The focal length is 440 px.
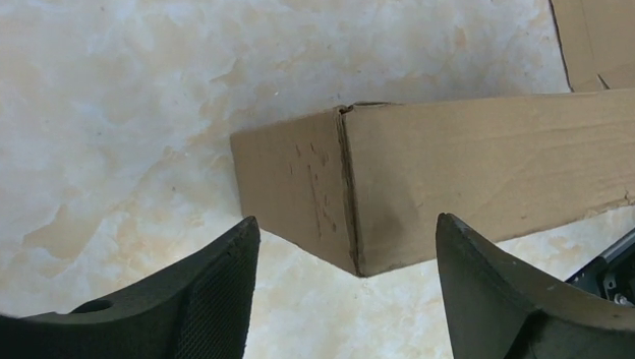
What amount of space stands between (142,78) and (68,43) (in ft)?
0.152

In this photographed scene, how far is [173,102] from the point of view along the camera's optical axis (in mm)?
305

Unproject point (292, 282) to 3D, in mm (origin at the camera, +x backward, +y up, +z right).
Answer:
(-339, -78, -18)

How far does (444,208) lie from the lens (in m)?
0.166

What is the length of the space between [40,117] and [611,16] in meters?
0.560

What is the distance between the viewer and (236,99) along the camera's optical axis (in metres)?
0.321

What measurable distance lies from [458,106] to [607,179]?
9.6cm

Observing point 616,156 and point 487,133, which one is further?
point 616,156

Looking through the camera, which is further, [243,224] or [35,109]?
[35,109]

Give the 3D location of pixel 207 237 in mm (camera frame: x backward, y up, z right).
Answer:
(-316, -40, -77)

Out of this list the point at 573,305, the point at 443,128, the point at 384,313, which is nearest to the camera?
the point at 573,305

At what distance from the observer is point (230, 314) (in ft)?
0.379

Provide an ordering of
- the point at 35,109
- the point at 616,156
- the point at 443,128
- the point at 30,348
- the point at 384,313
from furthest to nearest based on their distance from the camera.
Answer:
the point at 384,313
the point at 35,109
the point at 616,156
the point at 443,128
the point at 30,348

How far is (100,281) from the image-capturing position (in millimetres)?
292

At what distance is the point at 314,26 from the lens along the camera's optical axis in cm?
34.2

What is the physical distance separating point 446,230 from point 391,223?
26 millimetres

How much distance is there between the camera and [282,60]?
0.333 m

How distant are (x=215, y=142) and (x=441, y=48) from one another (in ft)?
0.712

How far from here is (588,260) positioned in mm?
464

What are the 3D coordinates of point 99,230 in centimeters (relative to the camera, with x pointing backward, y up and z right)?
(-29.1, -3.2, -13.9)

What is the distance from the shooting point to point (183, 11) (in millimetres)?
306

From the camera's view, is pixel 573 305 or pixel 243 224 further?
pixel 243 224
